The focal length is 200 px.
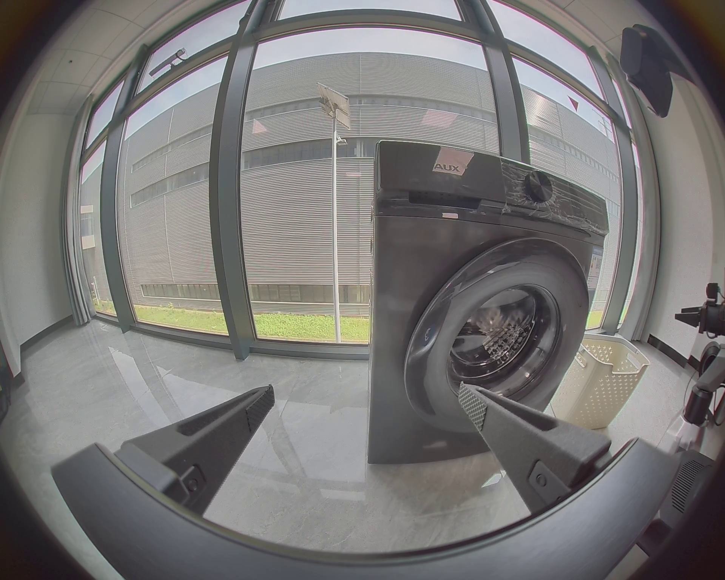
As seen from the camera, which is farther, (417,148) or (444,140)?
(444,140)

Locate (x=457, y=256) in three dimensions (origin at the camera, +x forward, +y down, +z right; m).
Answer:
(0.299, -0.053, 0.156)

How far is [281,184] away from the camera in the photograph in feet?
2.84

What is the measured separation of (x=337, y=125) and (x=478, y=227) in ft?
2.94

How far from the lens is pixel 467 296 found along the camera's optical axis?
12.61 inches

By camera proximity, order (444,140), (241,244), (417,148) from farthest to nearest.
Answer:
(241,244) > (444,140) > (417,148)

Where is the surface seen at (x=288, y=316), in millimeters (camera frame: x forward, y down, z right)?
(1083, 156, -419)

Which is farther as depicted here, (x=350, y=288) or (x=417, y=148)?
(x=350, y=288)

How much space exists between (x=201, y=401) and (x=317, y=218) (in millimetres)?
1029

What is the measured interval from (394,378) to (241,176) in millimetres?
1149

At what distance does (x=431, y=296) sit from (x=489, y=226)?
6.07 inches

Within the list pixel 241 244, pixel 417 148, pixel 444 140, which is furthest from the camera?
pixel 241 244

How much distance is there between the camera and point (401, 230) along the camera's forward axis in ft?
0.95

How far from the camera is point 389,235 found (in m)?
0.29

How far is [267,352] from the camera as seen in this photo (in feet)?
3.48

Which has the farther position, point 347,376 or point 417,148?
point 347,376

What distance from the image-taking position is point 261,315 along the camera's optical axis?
1089mm

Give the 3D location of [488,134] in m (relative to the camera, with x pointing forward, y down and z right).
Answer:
(0.741, -0.813, 0.664)

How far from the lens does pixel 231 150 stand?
2.436 feet

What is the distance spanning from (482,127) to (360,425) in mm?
1501

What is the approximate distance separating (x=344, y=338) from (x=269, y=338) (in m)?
0.47

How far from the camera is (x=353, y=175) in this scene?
0.84 m

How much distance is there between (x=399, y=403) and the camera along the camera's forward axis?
39.4 centimetres
